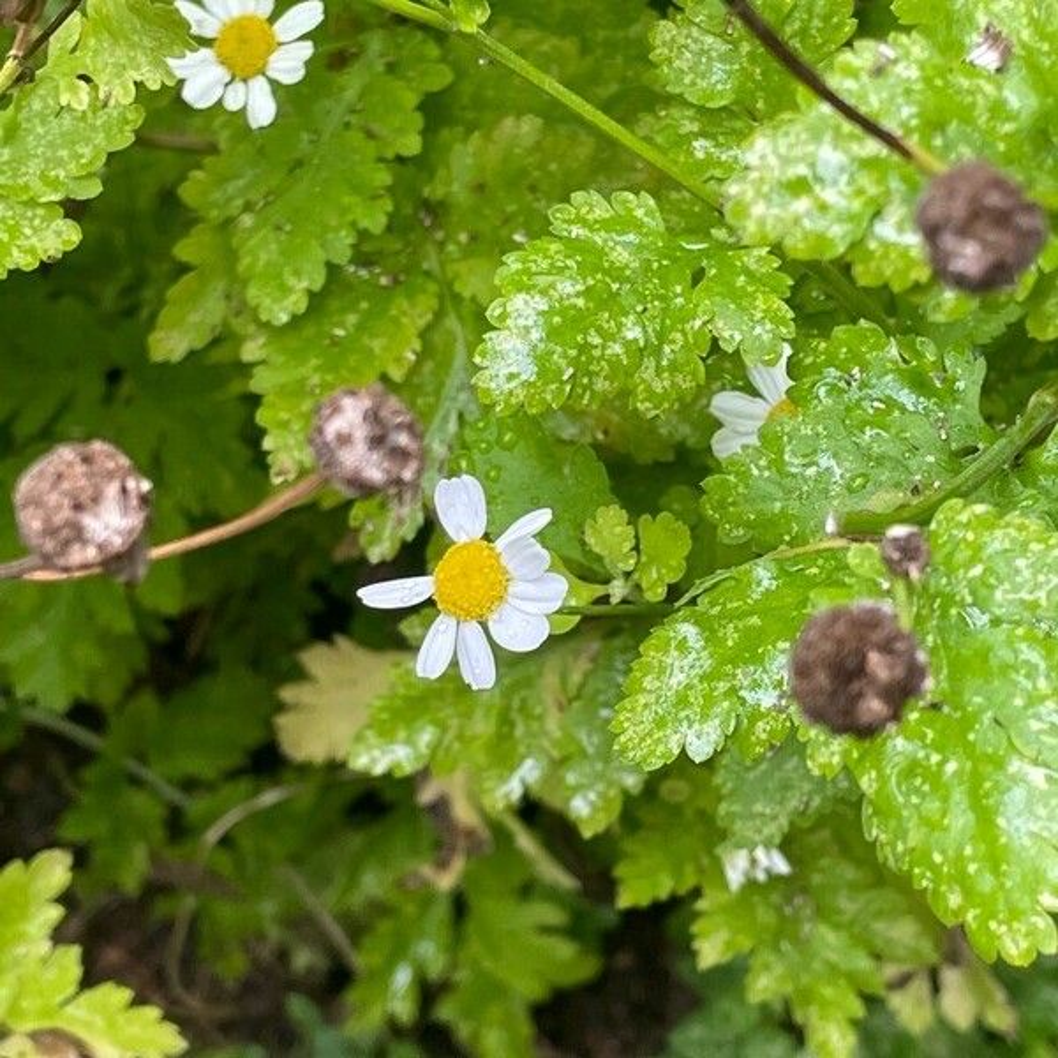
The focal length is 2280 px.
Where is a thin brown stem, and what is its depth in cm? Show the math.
Pixel: (184, 542)
Edges: (0, 577), (321, 485)
Size in pixels = sqrt((321 - 0)^2 + (577 - 485)^2) = 334 px
True size: about 2.4 cm
Distance = focal length * true size / size in pixels = 2280 * 2.4 / 334 = 16.4 cm
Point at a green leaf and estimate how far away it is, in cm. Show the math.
Pixel: (621, 312)
Edges: (487, 337), (787, 281)
Size in pixels = sqrt((787 - 487)^2 + (337 - 281)^2) = 305 px
True size: about 2.4 cm
Distance = focal length * true size / size in pixels = 2280 * 2.4 / 305 = 17.9 cm
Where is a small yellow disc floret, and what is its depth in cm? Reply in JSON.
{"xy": [471, 581], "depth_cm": 18.0}
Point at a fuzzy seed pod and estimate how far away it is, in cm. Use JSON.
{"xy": [856, 669], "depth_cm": 14.4}
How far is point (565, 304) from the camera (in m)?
0.180
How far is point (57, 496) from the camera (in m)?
0.152
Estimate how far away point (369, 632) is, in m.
0.268
